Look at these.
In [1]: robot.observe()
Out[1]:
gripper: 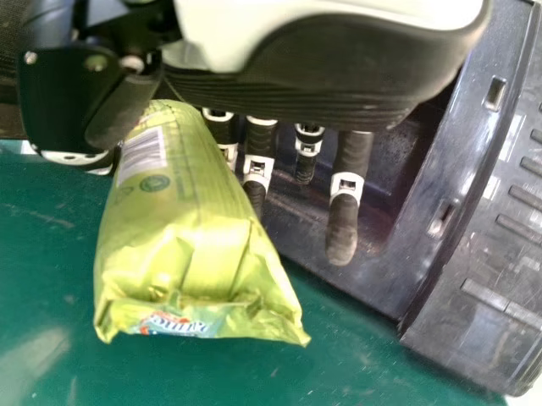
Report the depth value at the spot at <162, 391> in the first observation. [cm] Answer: 9.7
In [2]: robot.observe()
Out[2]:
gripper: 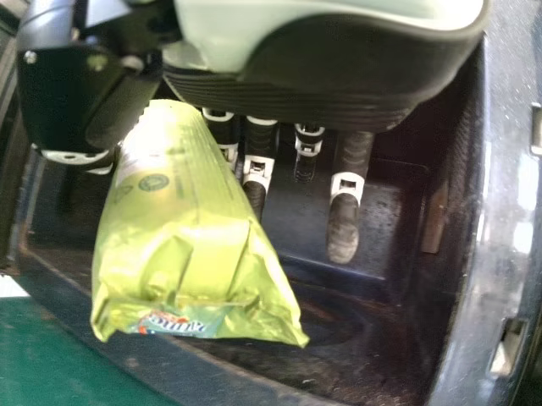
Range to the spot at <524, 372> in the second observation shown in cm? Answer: 9.1
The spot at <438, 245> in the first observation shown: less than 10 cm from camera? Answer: no
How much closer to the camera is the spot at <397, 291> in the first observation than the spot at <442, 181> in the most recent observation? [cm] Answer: 3.7
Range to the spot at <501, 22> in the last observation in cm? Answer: 11.7
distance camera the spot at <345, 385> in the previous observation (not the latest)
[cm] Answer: 14.1
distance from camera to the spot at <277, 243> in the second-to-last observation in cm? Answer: 23.8
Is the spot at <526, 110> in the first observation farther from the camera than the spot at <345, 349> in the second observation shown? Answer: no
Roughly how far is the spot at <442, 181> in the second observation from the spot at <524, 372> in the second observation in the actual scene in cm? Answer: 17.4
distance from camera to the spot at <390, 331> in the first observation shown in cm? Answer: 21.1
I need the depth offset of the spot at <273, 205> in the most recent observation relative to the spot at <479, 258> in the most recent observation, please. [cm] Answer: 33.9
